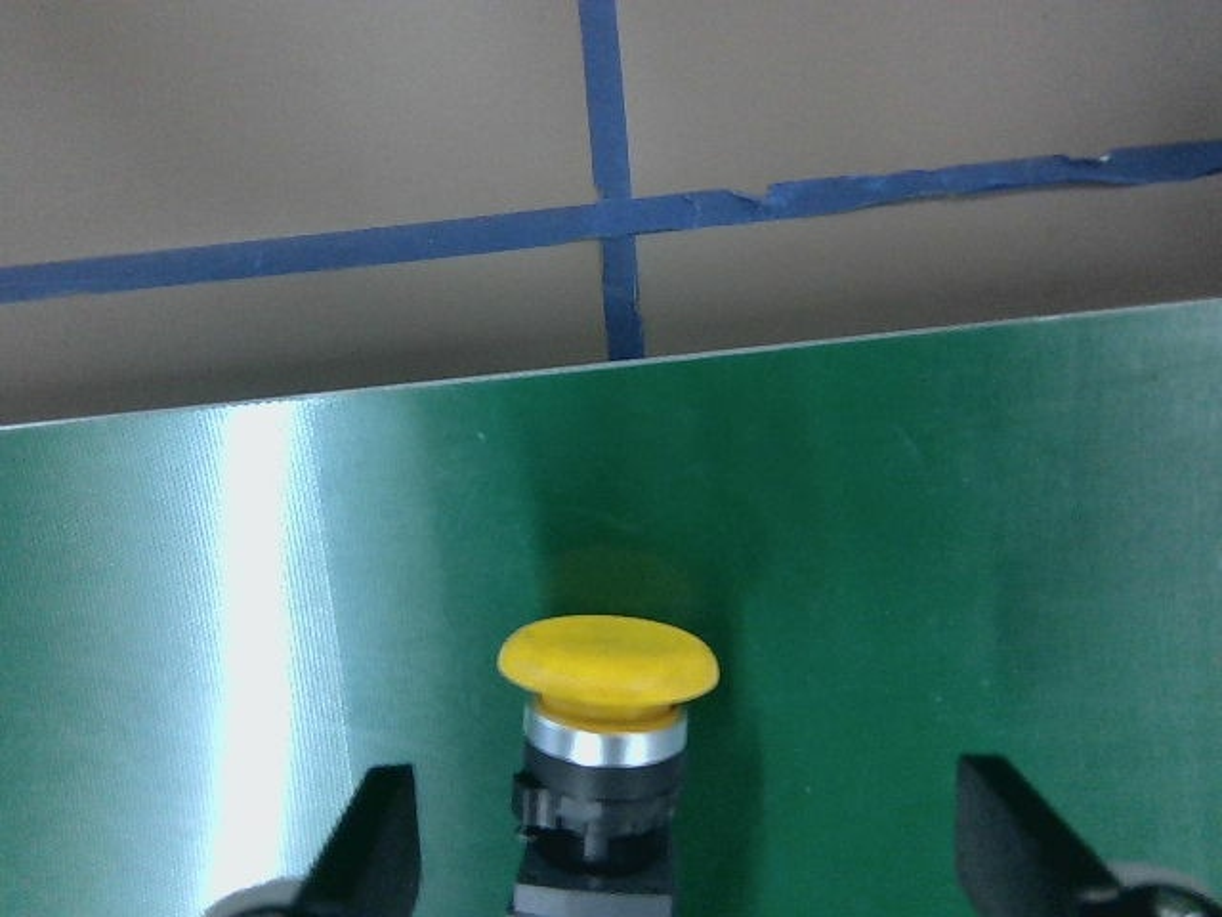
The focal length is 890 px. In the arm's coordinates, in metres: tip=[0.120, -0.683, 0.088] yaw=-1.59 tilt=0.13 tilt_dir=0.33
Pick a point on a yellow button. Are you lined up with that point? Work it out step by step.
Yellow button: at (606, 698)
Where the gripper would land: (680, 777)
Error right in the picture ≈ -0.013 m
Error up in the picture ≈ 0.016 m
Picture right, in the arm's axes = (cos(yaw), sin(yaw)) = (cos(-1.59), sin(-1.59)) = (-0.019, -1.000)
Picture up, in the arm's axes = (-sin(yaw), cos(yaw)) = (1.000, -0.019)
Move = error right × picture right + error up × picture up = -0.013 × (-0.019, -1.000) + 0.016 × (1.000, -0.019) = (0.016, 0.013) m
Goal = tip + move = (0.120, -0.683) + (0.016, 0.013) = (0.136, -0.670) m
Distance to move = √(0.016² + 0.013²) = 0.021 m
Lined up (within 0.02 m)? 0.021 ≥ 0.02, so no
